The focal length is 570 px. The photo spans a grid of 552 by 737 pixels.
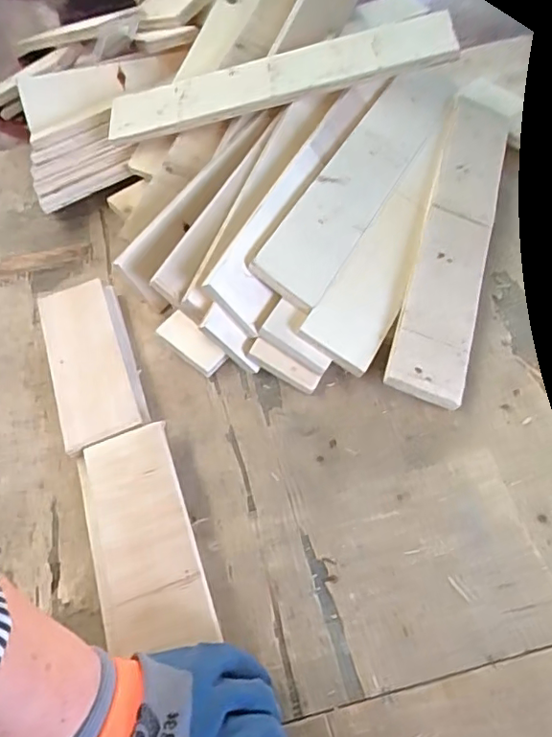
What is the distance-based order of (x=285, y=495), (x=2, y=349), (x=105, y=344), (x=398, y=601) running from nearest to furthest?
(x=398, y=601)
(x=285, y=495)
(x=105, y=344)
(x=2, y=349)

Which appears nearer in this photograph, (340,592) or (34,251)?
(340,592)

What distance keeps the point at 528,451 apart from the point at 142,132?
53.2cm

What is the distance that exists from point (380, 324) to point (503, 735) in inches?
12.81

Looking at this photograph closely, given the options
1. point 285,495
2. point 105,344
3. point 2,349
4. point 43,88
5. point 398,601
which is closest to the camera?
point 398,601

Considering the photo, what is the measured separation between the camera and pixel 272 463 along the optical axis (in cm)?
50.0

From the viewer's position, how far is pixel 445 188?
59.0cm

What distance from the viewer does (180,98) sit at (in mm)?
637

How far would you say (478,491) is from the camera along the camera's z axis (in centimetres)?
45.8

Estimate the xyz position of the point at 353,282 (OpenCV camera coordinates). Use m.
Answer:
(0.072, -0.081, 0.532)

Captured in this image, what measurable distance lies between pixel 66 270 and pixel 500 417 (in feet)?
1.678

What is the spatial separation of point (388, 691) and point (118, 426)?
0.301 meters

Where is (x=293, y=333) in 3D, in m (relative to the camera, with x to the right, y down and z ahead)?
(0.016, -0.031, 0.511)

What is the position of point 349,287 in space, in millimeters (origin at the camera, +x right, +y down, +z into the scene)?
(69, -75, 529)

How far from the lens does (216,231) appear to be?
0.558 metres

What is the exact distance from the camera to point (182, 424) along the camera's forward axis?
53.7cm

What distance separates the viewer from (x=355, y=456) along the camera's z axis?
49.4cm

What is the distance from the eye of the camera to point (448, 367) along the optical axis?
1.648 ft

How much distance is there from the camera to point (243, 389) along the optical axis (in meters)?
0.548

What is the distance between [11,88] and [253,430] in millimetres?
665

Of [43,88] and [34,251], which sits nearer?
[34,251]

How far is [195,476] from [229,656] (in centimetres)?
16.5

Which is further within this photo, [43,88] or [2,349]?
[43,88]
